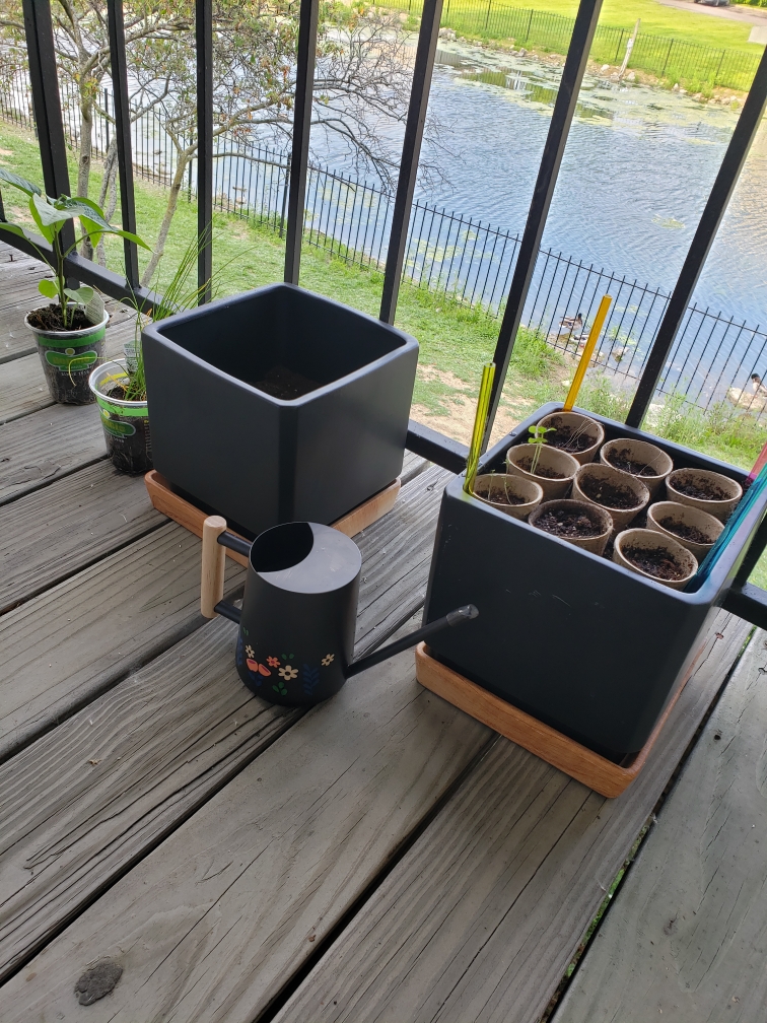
1. The orange plant marker at pixel (587, 353) to the empty planter with soil at pixel (574, 523), how far?
A) 183 mm
B) 305 mm
A
2. Quick one: depth of the yellow plant marker at pixel (479, 426)?
A) 997 mm
B) 1934 mm
A
3. Say the depth of the orange plant marker at pixel (587, 353).
A) 1065 mm
B) 2092 mm
C) 4112 mm
D) 542 mm
A
